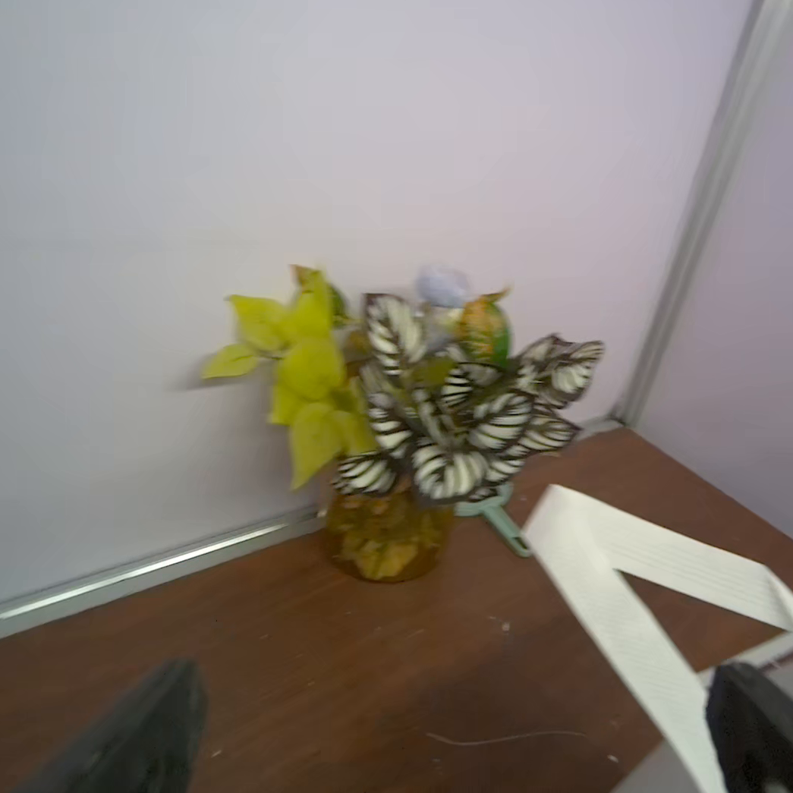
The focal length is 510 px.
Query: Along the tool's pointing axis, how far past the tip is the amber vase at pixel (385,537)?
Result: Still 31.7 centimeters.
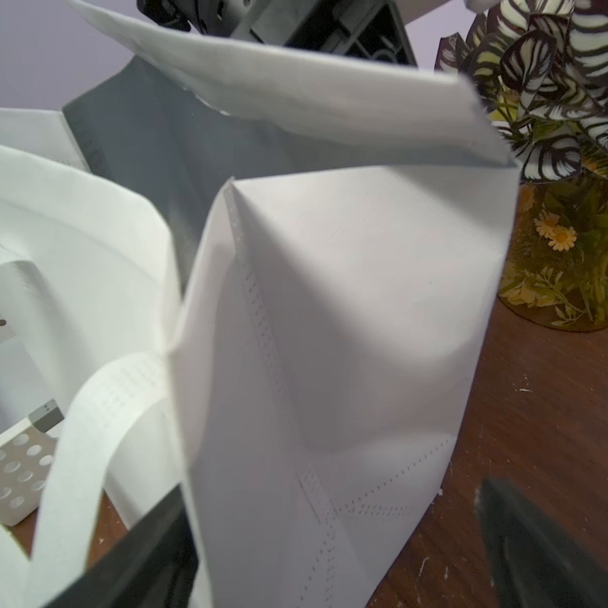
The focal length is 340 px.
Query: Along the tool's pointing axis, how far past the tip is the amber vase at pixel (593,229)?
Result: Still 25.3 centimeters.
